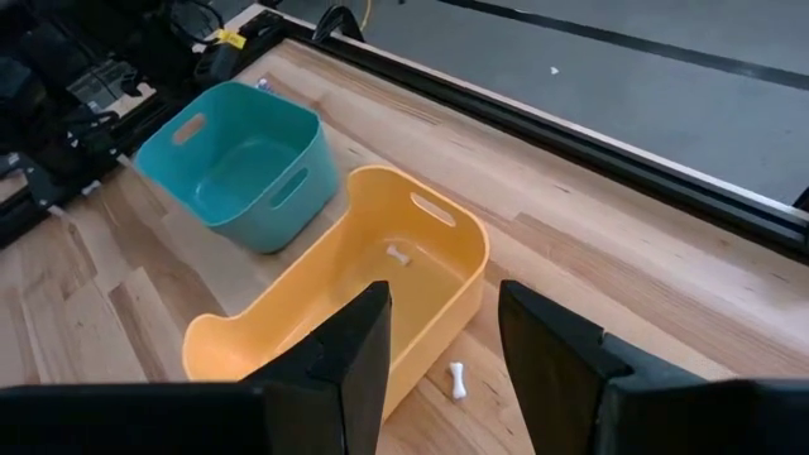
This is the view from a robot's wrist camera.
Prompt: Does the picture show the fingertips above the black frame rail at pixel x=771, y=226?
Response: No.

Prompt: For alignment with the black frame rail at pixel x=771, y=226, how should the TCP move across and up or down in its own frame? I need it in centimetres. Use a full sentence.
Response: The alignment correction needed for the black frame rail at pixel x=771, y=226 in the end effector's frame is 24.4 centimetres right and 4.5 centimetres down.

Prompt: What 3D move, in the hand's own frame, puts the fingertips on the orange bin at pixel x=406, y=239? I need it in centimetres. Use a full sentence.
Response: Measured from the fingertips in the end effector's frame, the orange bin at pixel x=406, y=239 lies 1.6 centimetres left, 8.4 centimetres down and 24.4 centimetres forward.

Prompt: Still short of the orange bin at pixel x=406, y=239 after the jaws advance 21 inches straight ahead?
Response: No.

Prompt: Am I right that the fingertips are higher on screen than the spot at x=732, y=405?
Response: Yes.

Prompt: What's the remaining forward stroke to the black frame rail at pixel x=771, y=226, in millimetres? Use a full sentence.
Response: The remaining forward travel before the fingers are even with the black frame rail at pixel x=771, y=226 is 173 millimetres.

